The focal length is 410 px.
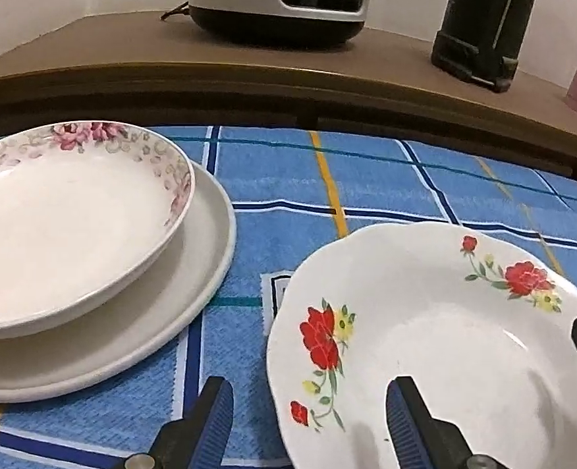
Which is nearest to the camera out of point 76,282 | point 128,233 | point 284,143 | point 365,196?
point 76,282

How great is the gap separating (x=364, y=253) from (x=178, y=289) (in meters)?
0.086

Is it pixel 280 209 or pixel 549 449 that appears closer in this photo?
pixel 549 449

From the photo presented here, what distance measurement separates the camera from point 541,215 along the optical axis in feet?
0.941

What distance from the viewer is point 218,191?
23.2 centimetres

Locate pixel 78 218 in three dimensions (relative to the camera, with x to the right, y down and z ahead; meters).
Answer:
(-0.120, -0.012, 0.211)

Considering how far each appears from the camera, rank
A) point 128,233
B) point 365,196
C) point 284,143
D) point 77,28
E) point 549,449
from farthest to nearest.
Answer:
1. point 77,28
2. point 284,143
3. point 365,196
4. point 128,233
5. point 549,449

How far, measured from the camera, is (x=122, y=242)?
0.201 metres

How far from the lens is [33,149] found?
228 millimetres

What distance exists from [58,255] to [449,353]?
0.648 ft

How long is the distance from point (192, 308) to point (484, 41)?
442mm

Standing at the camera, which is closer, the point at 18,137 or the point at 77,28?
the point at 18,137

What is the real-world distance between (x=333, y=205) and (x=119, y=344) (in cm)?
15.1

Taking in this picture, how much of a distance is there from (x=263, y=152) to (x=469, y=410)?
0.707ft

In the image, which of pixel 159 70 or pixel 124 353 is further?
pixel 159 70

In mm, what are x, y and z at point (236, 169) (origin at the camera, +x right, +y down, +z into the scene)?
(-35, -44, 269)

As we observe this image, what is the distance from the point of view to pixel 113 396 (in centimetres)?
13.3

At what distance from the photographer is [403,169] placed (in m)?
0.302

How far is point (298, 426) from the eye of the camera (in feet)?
0.358

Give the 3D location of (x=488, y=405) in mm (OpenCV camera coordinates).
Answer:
(85, 71, 146)

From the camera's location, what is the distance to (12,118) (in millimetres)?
329

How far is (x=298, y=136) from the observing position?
0.318m

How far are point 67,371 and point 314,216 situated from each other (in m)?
0.157
